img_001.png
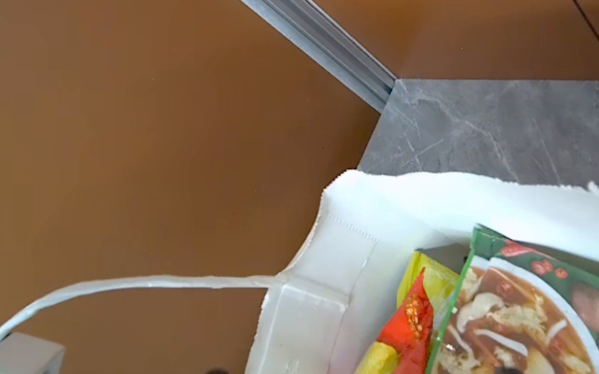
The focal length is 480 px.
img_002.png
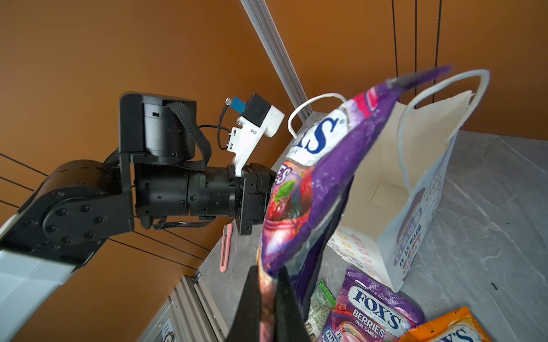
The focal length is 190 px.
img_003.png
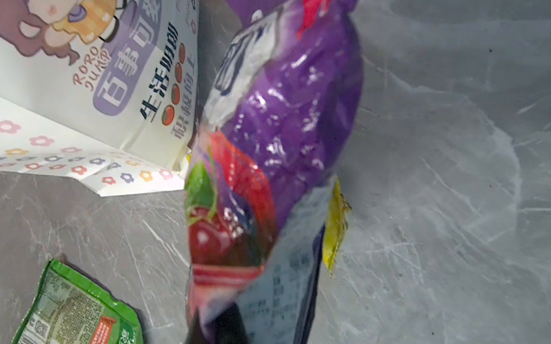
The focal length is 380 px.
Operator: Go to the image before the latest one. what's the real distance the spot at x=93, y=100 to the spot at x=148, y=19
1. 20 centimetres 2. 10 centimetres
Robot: 1
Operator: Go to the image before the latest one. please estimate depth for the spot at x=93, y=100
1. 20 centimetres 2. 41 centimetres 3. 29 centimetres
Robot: 2
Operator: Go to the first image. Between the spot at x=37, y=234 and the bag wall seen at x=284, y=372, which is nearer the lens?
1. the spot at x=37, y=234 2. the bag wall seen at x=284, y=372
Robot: 2
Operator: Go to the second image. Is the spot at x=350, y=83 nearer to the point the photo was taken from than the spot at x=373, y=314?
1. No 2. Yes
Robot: 1
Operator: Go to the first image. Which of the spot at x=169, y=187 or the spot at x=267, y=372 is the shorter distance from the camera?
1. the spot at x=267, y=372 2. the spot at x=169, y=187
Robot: 1
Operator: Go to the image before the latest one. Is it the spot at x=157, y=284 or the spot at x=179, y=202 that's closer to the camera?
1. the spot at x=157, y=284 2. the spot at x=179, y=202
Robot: 2
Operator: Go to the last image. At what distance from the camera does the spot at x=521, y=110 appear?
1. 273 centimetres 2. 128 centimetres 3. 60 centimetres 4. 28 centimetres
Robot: 4
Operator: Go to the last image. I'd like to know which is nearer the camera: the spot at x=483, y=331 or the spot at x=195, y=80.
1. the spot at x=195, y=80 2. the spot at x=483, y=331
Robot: 2
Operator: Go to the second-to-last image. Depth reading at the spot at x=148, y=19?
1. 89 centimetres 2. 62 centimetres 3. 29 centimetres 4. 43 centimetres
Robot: 4
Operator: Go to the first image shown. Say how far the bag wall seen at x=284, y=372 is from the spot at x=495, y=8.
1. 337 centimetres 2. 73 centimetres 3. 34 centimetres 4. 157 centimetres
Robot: 3
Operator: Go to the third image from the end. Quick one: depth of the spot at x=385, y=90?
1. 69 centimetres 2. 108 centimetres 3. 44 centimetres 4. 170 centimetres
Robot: 1
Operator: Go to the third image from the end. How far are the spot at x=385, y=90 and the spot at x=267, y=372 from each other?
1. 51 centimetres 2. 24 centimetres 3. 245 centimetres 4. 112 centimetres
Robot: 1
